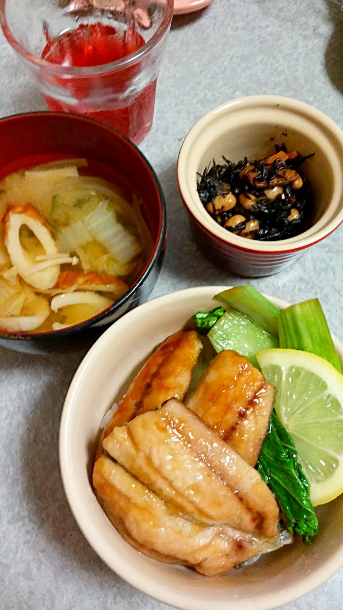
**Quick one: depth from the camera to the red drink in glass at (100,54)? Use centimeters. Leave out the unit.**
31

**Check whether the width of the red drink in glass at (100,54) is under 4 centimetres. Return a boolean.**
false

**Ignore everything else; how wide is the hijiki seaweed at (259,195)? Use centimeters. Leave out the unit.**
6

